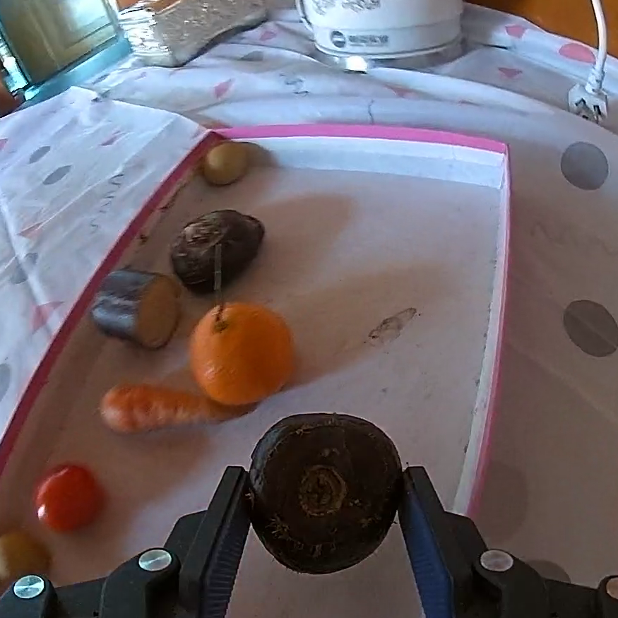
(1) Does the orange located at (240, 345) measure over 2 centimetres across? Answer in JSON.
Solution: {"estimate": true}
(2) Relative to the dark round fruit located at (326, 475), where is the orange located at (240, 345) along the camera's left/right, up/down and forward/back axes? Measure in centimeters. Positive means right and up and forward. Answer in JSON.
Solution: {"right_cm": -3.1, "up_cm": 3.6, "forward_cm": 4.2}
